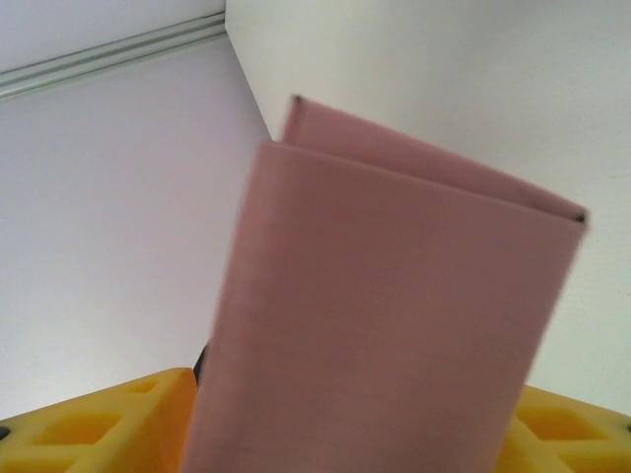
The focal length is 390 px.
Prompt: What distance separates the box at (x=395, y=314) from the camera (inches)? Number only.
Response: 2

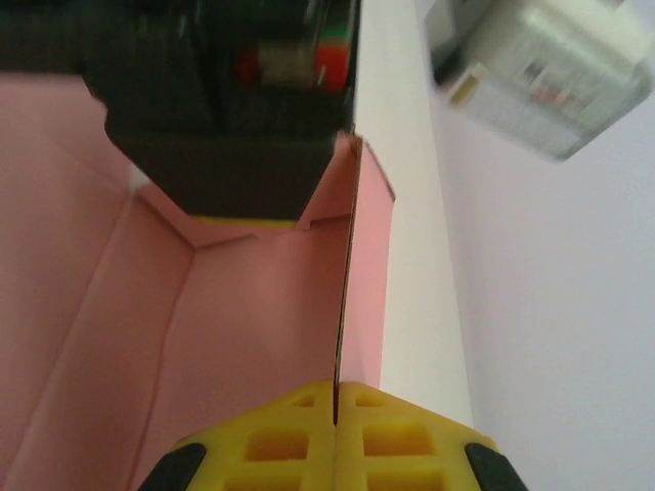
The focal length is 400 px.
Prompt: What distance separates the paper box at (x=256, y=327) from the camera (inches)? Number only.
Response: 7

